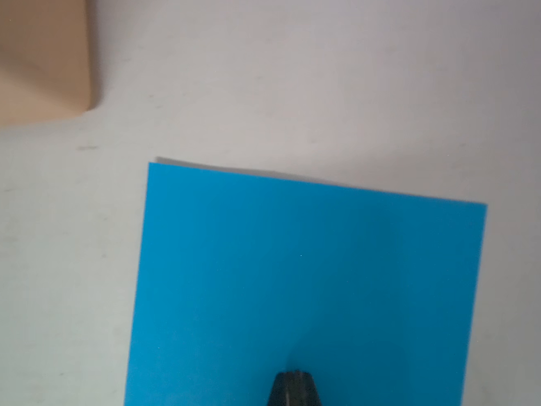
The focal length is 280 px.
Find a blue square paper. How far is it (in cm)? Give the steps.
Location: (324, 280)
Opposite edges: (134, 320), (466, 356)
Span in the image = √((466 − 134)² + (356 − 320)²) = 334 px
Real span ≈ 11.1 cm
Depth = focal length × real span ÷ span in the image = 280 × 11.1 ÷ 334 = 9.3 cm
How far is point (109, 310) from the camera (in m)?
0.097
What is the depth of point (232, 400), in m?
0.091
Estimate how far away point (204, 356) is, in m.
0.093
